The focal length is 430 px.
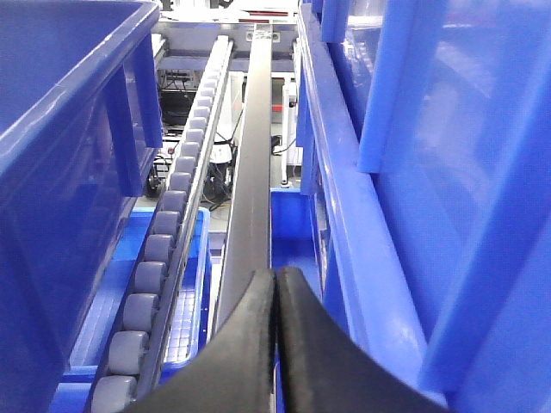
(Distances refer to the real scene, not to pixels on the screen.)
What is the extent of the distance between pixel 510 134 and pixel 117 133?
34.2 cm

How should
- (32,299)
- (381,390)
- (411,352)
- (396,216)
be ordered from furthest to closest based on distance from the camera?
(32,299) → (396,216) → (411,352) → (381,390)

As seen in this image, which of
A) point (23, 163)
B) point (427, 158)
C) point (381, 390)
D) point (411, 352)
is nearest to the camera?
point (381, 390)

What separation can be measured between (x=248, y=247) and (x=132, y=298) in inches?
4.09

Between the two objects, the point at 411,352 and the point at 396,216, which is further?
the point at 396,216

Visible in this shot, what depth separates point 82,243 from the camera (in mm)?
306

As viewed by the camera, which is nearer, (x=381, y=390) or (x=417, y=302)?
(x=381, y=390)

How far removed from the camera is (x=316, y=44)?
1.198 ft

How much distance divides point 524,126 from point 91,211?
0.315m

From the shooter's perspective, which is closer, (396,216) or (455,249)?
(455,249)

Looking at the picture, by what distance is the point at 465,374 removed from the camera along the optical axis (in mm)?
95

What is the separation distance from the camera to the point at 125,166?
0.395m

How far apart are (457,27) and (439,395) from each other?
9.4cm

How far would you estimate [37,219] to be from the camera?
231mm

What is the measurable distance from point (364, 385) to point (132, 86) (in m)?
0.400

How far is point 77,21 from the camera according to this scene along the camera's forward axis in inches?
17.89

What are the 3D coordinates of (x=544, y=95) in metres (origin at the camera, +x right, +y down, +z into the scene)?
(0.045, -0.016, 0.071)

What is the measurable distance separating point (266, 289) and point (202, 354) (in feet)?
0.093

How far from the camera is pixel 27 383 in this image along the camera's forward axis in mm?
235

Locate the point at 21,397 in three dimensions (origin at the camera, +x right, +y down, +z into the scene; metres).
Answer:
(-0.136, 0.110, 0.230)

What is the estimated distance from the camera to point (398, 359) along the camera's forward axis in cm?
11.2

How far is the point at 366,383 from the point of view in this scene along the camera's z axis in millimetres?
65

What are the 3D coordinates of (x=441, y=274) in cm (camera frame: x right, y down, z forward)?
(4.7, 2.3, 12.2)
